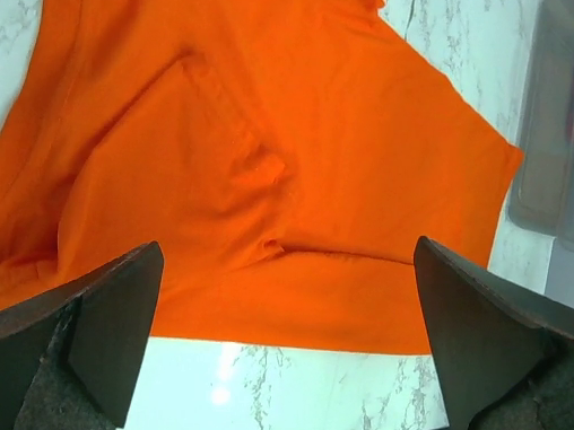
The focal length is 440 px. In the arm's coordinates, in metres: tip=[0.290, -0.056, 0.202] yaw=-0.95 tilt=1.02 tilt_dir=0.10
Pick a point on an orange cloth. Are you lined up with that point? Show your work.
Orange cloth: at (223, 107)
Spot straight below the gripper: (113, 212)
Gap right in the image ≈ 0.084 m
Gap up in the image ≈ 0.076 m
Image right, in the arm's axes = (cos(yaw), sin(yaw)) = (cos(-0.95), sin(-0.95)) = (0.582, -0.813)
Image up, in the arm's axes = (-sin(yaw), cos(yaw)) = (0.813, 0.582)
Move = gap right × image right + gap up × image up = 0.084 × (0.582, -0.813) + 0.076 × (0.813, 0.582) = (0.111, -0.024) m
Target = tip + move = (0.290, -0.056) + (0.111, -0.024) = (0.401, -0.080) m
Length of the move = √(0.111² + (-0.024)²) = 0.114 m
Lined up (within 0.02 m)? 0.114 ≥ 0.02, so no
